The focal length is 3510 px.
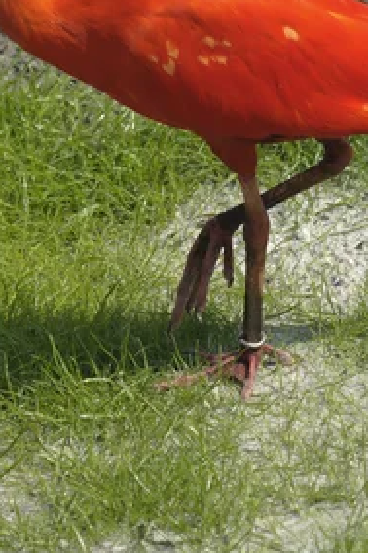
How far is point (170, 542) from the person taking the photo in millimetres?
7476

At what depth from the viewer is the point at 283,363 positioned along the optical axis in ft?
29.3

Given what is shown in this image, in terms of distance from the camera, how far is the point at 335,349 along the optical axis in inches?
356

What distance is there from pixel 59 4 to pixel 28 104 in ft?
10.3

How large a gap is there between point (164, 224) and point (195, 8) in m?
2.54

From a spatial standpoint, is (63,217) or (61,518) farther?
(63,217)

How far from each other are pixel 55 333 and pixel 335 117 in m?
1.15

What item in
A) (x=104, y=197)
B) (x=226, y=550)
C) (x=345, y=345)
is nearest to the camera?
(x=226, y=550)

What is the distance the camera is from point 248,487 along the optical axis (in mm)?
7737

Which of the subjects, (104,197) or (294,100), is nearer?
(294,100)

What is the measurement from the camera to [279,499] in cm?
772

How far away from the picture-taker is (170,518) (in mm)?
7531

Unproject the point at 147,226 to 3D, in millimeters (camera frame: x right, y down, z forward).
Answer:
(-109, -147, 10384)

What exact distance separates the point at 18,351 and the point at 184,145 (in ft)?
7.19

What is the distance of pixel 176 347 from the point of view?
8828 millimetres

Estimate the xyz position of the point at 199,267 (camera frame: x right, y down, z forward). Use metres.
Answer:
(0.04, -0.02, 8.91)

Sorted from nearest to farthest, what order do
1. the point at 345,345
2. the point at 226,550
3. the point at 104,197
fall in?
1. the point at 226,550
2. the point at 345,345
3. the point at 104,197

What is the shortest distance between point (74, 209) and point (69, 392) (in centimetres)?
221

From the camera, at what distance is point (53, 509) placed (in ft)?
25.5

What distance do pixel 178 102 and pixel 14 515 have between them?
3.30ft

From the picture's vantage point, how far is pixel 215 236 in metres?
8.87

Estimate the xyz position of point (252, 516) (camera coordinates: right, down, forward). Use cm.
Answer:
(15, 51, 750)

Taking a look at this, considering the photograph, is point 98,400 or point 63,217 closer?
point 98,400
